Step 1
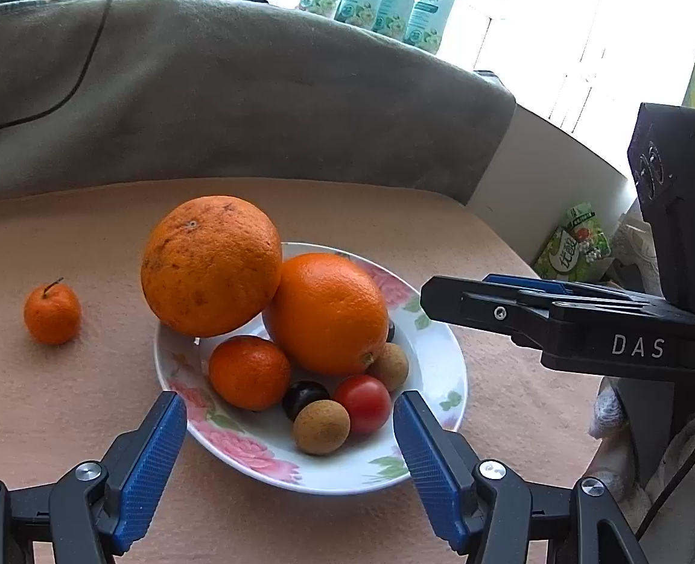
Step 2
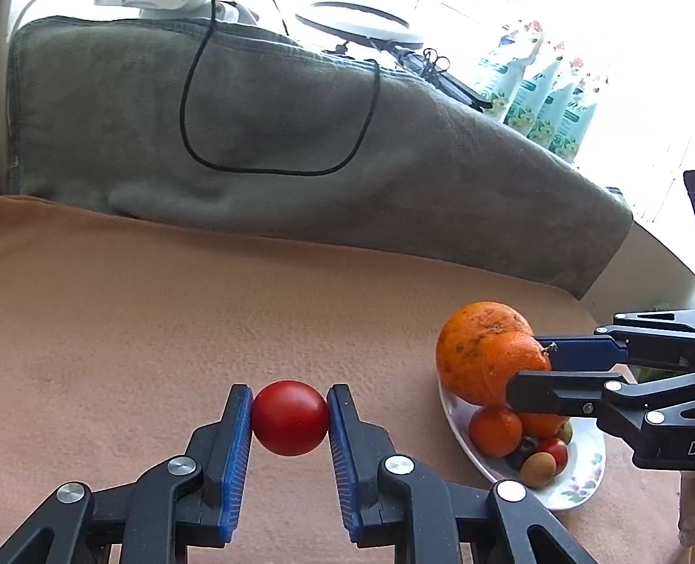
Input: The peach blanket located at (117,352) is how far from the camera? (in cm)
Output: ~20.6 cm
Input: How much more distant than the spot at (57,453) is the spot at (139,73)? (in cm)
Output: ~9.8 cm
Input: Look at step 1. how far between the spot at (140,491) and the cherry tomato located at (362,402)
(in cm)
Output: ~12.6 cm
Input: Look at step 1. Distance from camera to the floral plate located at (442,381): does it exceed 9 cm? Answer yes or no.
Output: yes
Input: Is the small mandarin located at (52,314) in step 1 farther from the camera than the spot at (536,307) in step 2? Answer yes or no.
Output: no
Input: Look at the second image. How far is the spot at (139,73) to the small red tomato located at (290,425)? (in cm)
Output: ~29.5 cm
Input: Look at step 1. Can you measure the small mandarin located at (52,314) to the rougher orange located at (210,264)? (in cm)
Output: ~10.6 cm
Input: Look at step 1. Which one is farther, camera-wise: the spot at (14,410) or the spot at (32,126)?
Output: the spot at (32,126)
